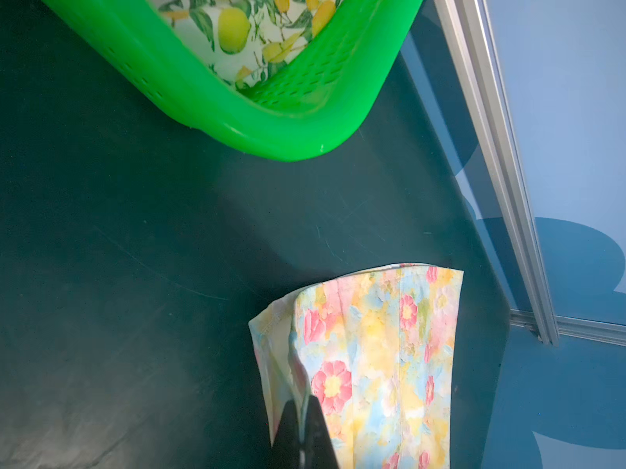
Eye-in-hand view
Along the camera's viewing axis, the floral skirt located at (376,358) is 25 cm out.
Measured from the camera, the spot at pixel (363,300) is 25 cm away.
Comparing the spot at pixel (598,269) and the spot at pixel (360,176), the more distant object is the spot at pixel (598,269).
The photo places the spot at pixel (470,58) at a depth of 28 cm.
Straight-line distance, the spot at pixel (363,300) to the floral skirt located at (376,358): 5 cm.
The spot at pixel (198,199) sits 17 cm from the camera.
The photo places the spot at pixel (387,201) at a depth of 31 cm.
